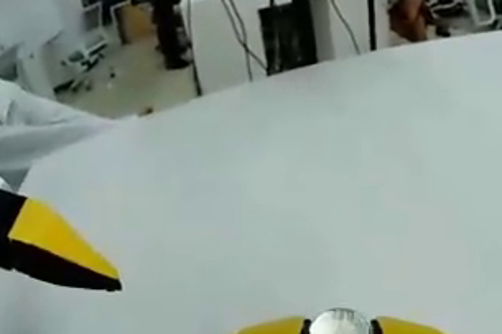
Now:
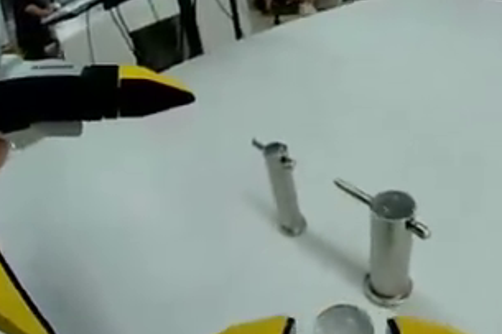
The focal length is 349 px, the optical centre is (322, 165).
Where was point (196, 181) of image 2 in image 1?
[186, 308]
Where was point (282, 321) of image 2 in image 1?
on the gripper
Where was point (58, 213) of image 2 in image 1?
hidden
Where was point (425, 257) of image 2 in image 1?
out of view
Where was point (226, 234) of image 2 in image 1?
out of view
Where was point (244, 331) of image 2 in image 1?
on the gripper
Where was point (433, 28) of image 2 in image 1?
out of view
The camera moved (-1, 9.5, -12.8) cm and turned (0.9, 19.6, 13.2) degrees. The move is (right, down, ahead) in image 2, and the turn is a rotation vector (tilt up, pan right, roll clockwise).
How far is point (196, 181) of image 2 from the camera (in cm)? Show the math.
In image 1: (186, 308)
Lens distortion: too large to triangulate
Depth by eye ≈ 27.3 cm
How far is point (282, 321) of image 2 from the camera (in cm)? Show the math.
In image 1: it moves with the camera, so can't triangulate
Depth by eye ≈ 9.8 cm
